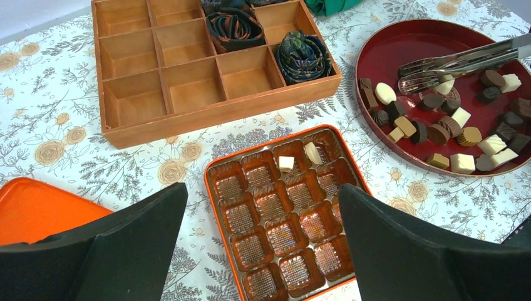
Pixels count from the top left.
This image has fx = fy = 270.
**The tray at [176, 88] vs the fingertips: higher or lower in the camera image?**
The tray at [176, 88] is higher in the camera image.

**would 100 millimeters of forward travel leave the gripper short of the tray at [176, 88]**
yep

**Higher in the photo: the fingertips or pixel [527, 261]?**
The fingertips are higher in the photo.

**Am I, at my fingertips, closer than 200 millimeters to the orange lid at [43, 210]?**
nope

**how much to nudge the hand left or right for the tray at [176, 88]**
Should be 14.4 centimeters left.

